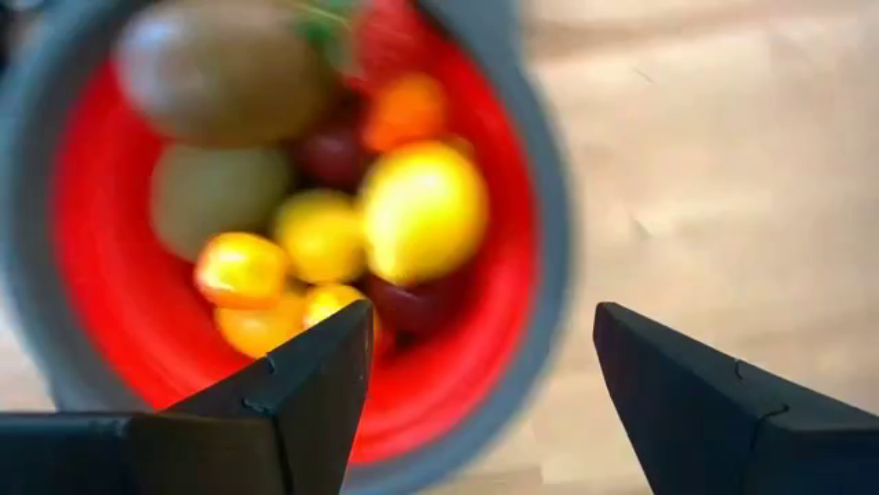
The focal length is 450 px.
> What's the z-distance of the fruit at (422, 191) from the camera (centimetres)?
15.2 centimetres
> Looking at the image, is the fruit at (422, 191) situated on the gripper's left or right?
left
